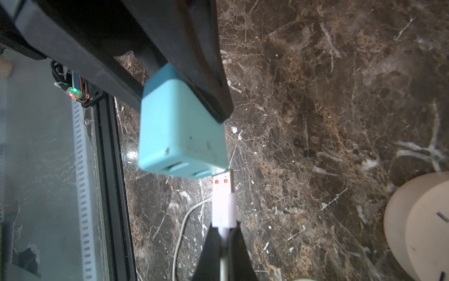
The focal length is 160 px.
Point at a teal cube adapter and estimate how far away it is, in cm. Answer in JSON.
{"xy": [180, 136], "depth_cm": 6.0}
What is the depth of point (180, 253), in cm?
22.5
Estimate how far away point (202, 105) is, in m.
0.078
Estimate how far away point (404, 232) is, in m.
0.123
